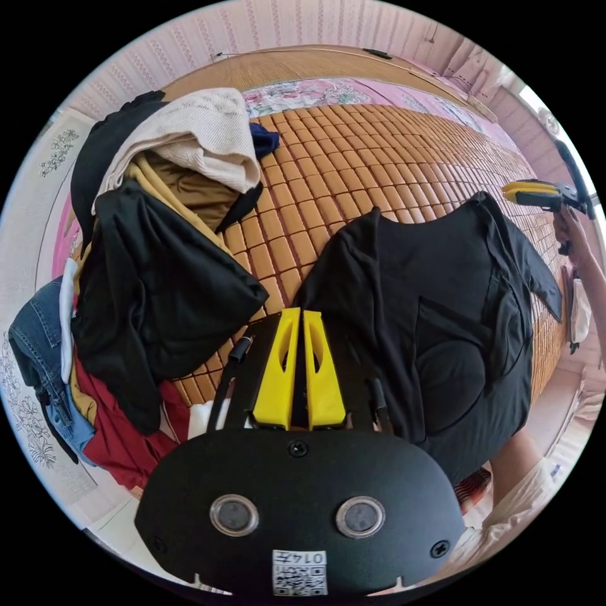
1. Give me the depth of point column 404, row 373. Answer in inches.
Maybe 6.7 inches.
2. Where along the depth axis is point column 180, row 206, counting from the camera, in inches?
5.1 inches or so.
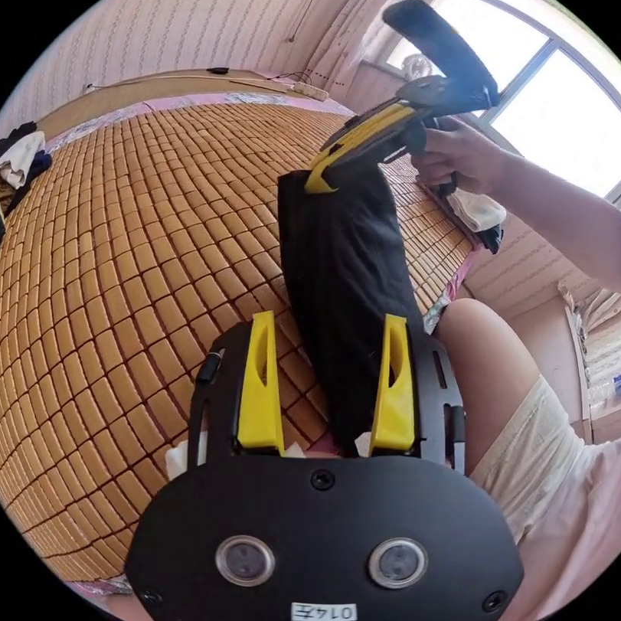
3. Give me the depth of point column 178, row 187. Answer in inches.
Maybe 11.4 inches.
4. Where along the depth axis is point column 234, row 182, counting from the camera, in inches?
13.0 inches or so.
